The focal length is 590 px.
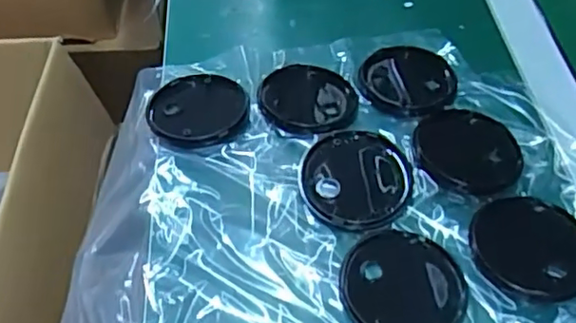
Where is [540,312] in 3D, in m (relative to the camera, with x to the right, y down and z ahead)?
(0.149, 0.089, 0.350)

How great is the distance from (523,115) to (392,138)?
0.115m

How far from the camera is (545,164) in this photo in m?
0.431

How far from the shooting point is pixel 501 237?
1.279 feet

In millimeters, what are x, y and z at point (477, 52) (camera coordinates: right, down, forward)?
(168, -96, 526)

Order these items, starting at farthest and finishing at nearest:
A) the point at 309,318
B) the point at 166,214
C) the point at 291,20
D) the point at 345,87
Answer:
the point at 291,20 > the point at 345,87 > the point at 166,214 > the point at 309,318

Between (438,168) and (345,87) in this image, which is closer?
(438,168)

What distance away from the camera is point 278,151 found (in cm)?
43.1

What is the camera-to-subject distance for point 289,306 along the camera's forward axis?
1.200 feet

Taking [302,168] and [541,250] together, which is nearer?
[541,250]

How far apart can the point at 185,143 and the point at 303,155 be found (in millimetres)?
86

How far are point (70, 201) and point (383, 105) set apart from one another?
0.471m

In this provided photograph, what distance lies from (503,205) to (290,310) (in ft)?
0.533

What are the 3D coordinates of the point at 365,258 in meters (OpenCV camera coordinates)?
(0.050, 0.063, 0.384)

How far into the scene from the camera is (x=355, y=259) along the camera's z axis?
1.257 ft

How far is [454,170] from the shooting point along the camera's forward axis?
41.8cm

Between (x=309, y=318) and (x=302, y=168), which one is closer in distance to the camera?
(x=309, y=318)

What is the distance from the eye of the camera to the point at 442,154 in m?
0.429

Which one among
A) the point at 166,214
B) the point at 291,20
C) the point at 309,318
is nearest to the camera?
the point at 309,318

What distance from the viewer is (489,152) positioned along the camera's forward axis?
0.430m

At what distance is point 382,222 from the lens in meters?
0.396

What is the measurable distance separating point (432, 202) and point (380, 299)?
8.0 cm

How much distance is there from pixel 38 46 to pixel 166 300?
472 millimetres
